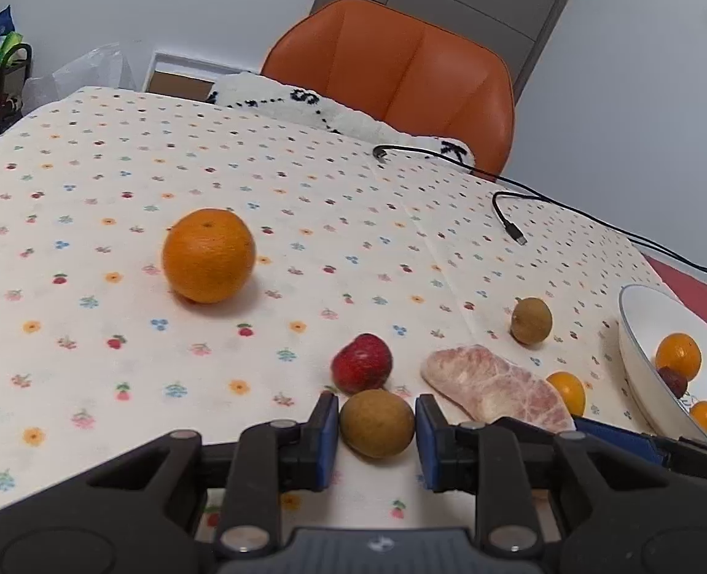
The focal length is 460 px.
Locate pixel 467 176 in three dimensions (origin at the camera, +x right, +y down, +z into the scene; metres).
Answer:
(0.133, -0.131, 0.515)

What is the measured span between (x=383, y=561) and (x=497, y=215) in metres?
0.422

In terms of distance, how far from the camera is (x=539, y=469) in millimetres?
94

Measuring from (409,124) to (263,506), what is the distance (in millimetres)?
846

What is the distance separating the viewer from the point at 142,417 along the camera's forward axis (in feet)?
0.465

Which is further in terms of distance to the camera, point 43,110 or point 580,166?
point 580,166

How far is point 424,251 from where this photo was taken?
313 mm

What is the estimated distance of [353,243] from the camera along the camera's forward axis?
0.285m

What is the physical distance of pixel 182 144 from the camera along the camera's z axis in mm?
322

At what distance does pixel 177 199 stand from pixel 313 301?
4.32 inches

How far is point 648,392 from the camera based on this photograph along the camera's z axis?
0.735ft

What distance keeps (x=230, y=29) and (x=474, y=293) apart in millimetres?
1496

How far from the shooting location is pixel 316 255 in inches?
10.28

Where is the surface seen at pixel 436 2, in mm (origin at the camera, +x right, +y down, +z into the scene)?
(283, -1030, 1399)

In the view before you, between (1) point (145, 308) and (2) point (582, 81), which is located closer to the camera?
(1) point (145, 308)

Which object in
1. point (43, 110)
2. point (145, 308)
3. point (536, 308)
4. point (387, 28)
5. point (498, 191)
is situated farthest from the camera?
point (387, 28)

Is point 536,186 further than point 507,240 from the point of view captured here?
Yes

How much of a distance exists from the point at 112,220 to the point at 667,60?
141.6 centimetres

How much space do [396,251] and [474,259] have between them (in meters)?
0.071

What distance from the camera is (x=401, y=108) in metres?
0.832

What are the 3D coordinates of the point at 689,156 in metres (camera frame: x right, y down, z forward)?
(0.856, -0.344, 0.907)

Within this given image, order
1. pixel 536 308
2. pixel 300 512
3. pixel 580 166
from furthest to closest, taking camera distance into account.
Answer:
pixel 580 166 > pixel 536 308 > pixel 300 512

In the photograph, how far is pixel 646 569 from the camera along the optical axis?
0.044 metres
